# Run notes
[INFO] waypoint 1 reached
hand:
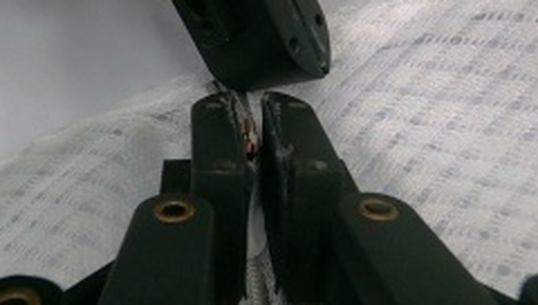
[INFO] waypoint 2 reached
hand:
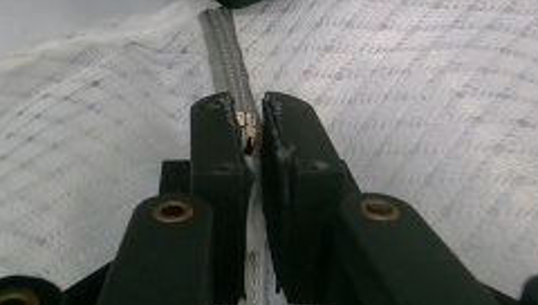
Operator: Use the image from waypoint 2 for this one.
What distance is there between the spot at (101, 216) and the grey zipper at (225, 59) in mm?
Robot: 49 mm
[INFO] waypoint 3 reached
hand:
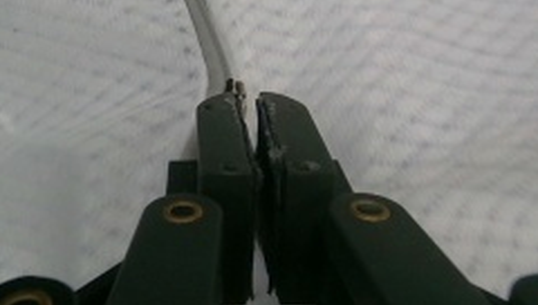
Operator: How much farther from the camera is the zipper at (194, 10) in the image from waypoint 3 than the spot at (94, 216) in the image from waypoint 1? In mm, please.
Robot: 29 mm
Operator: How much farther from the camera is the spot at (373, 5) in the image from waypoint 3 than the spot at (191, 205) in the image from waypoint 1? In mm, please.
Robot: 70 mm
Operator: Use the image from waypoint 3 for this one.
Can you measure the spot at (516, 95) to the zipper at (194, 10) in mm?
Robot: 90 mm
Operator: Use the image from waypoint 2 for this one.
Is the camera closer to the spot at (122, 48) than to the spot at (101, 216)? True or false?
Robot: false
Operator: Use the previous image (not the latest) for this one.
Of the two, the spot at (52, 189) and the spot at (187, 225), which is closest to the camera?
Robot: the spot at (187, 225)
